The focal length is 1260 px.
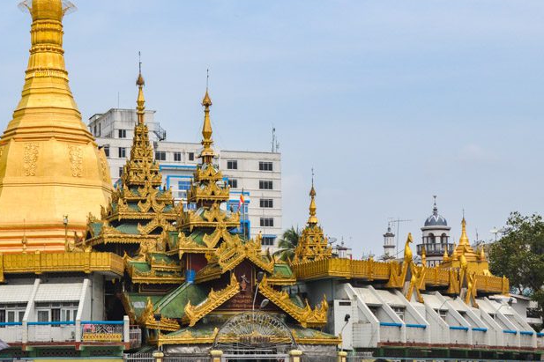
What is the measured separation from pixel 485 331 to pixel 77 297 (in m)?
21.8

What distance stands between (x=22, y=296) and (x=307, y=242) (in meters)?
19.8

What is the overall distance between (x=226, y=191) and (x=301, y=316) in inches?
334

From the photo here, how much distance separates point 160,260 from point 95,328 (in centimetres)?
769

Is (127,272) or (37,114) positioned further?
(37,114)

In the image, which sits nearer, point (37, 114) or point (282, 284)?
point (282, 284)

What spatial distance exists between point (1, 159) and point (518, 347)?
3012 cm

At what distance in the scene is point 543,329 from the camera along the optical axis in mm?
80190

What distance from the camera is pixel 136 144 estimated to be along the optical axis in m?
69.7

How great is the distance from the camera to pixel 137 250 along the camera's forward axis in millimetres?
64429

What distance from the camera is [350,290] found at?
6097 centimetres

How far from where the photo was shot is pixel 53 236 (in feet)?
217

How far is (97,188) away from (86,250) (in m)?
9.29

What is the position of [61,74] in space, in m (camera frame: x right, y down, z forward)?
(-12.33, -6.24, 73.43)

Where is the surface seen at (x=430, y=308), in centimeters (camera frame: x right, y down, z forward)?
(802, 646, 6445)

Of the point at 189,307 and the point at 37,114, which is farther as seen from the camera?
the point at 37,114

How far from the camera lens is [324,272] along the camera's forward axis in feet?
199

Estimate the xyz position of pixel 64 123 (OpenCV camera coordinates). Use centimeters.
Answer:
(-1181, -326, 7158)

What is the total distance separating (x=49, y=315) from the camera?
56.1 meters

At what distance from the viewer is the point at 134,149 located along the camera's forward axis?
227 feet

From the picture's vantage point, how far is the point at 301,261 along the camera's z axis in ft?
224
